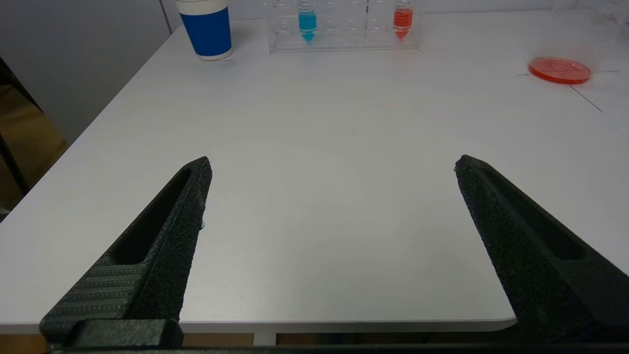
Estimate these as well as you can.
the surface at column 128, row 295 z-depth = 0.07 m
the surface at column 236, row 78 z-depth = 0.45 m
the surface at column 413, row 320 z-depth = 0.20 m
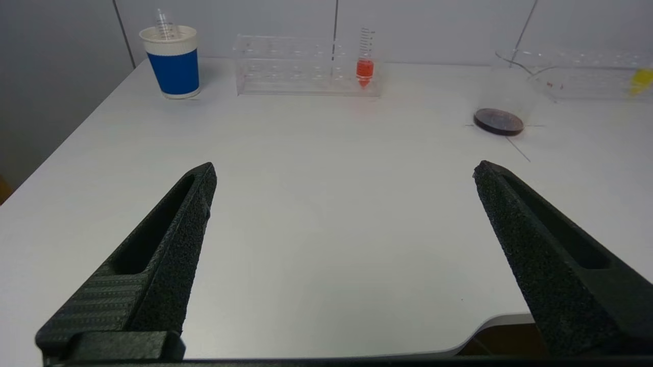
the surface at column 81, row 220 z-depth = 0.31 m
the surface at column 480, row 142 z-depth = 0.46 m
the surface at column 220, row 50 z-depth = 0.66 m
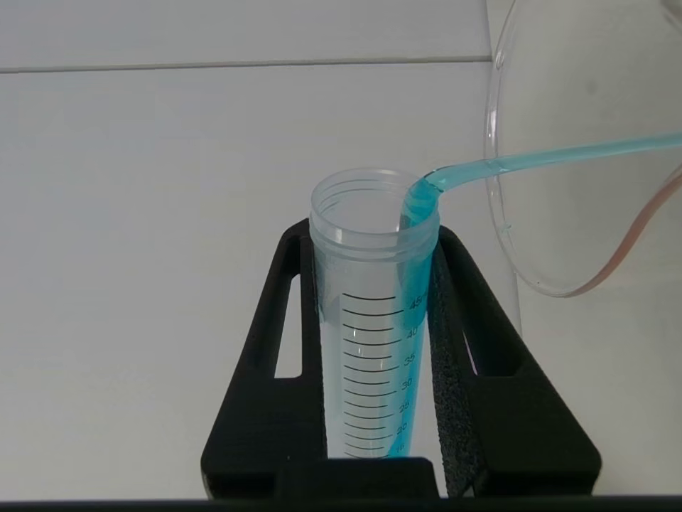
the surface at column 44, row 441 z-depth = 0.33 m
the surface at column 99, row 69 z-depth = 0.38 m
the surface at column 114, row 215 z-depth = 0.36 m
